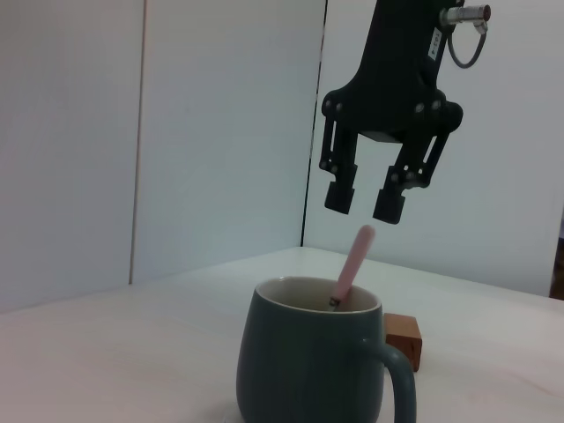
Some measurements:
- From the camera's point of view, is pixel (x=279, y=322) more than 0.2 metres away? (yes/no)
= Yes.
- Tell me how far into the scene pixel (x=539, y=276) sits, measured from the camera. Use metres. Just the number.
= 0.79
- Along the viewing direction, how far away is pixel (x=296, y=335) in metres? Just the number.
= 0.29
